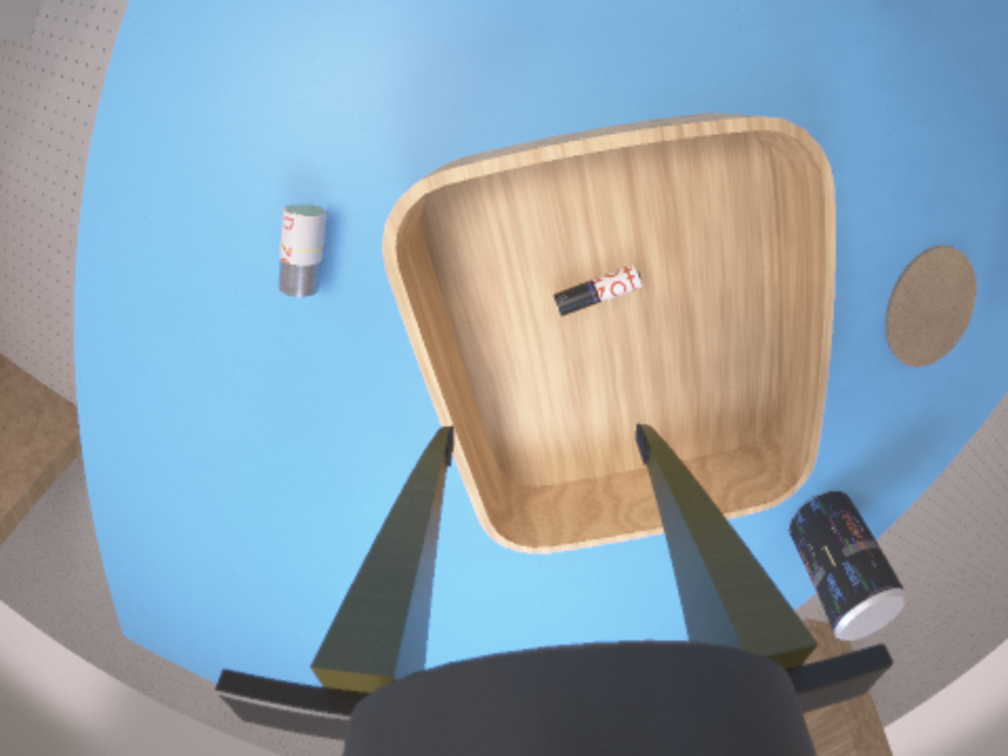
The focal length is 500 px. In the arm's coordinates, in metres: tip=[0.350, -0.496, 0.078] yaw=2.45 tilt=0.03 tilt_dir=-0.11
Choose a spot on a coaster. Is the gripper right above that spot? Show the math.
Coaster: pixel (931, 305)
Where the gripper would land: (537, 274)
Error right in the picture ~ 0.298 m
Error up in the picture ~ -0.004 m
Picture right, in the arm's axes = (cos(yaw), sin(yaw)) = (cos(2.45), sin(2.45)) = (-0.770, 0.638)
Picture up, in the arm's axes = (-sin(yaw), cos(yaw)) = (-0.638, -0.770)
Move = error right * picture right + error up * picture up = 0.298 * (-0.770, 0.638) + (-0.004) * (-0.638, -0.770) = (-0.227, 0.193) m
New position = tip + move = (0.350, -0.496) + (-0.227, 0.193) = (0.123, -0.303) m
Length of the move = sqrt((-0.227)**2 + 0.193**2) = 0.298 m
Lined up (within 0.02 m)? 0.298 >= 0.02, so no
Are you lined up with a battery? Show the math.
Battery: pixel (597, 290)
Where the gripper would land: (537, 274)
Error right in the picture ~ 0.034 m
Error up in the picture ~ -0.005 m
Picture right, in the arm's axes = (cos(yaw), sin(yaw)) = (cos(2.45), sin(2.45)) = (-0.770, 0.638)
Picture up, in the arm's axes = (-sin(yaw), cos(yaw)) = (-0.638, -0.770)
Move = error right * picture right + error up * picture up = 0.034 * (-0.770, 0.638) + (-0.005) * (-0.638, -0.770) = (-0.023, 0.026) m
New position = tip + move = (0.350, -0.496) + (-0.023, 0.026) = (0.327, -0.470) m
Length of the move = sqrt((-0.023)**2 + 0.026**2) = 0.035 m
Lined up (within 0.02 m)? 0.035 >= 0.02, so no
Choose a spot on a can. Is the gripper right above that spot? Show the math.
Can: pixel (845, 565)
Where the gripper would land: (537, 274)
Error right in the picture ~ 0.243 m
Error up in the picture ~ -0.190 m
Picture right, in the arm's axes = (cos(yaw), sin(yaw)) = (cos(2.45), sin(2.45)) = (-0.770, 0.638)
Picture up, in the arm's axes = (-sin(yaw), cos(yaw)) = (-0.638, -0.770)
Move = error right * picture right + error up * picture up = 0.243 * (-0.770, 0.638) + (-0.190) * (-0.638, -0.770) = (-0.066, 0.301) m
New position = tip + move = (0.350, -0.496) + (-0.066, 0.301) = (0.284, -0.195) m
Length of the move = sqrt((-0.066)**2 + 0.301**2) = 0.308 m
Lined up (within 0.02 m)? 0.308 >= 0.02, so no
